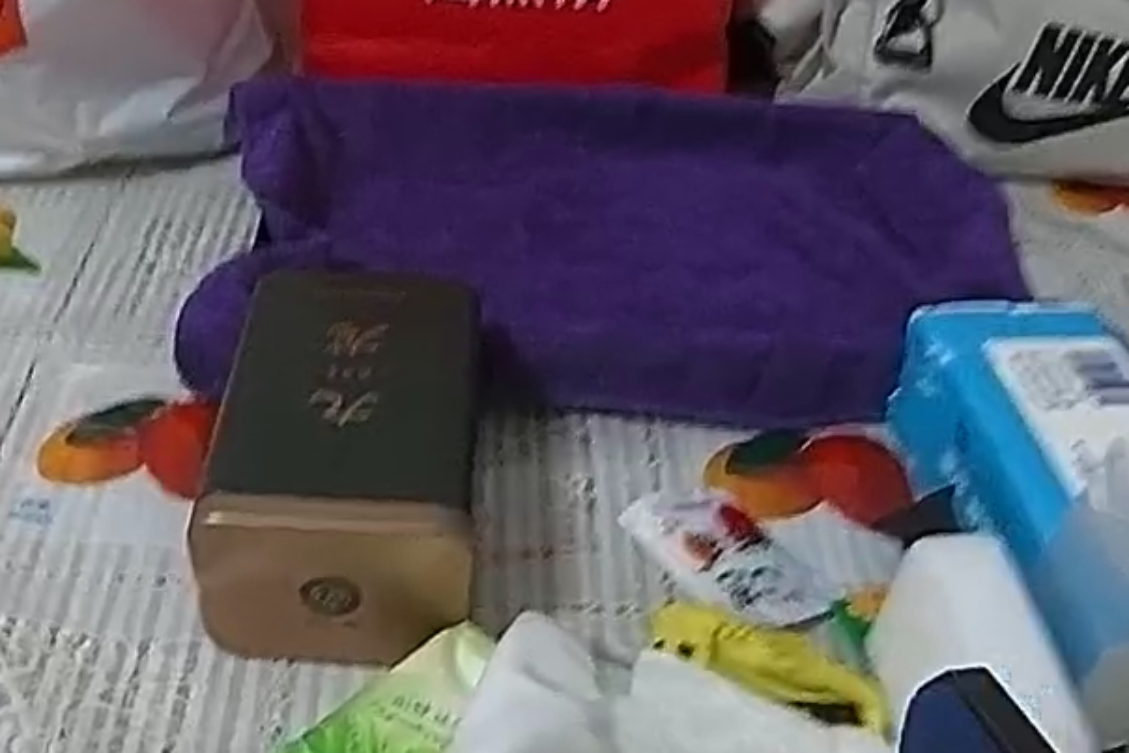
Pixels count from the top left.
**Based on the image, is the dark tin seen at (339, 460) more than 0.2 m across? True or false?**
False.

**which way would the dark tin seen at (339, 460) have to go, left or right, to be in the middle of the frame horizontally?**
Right.

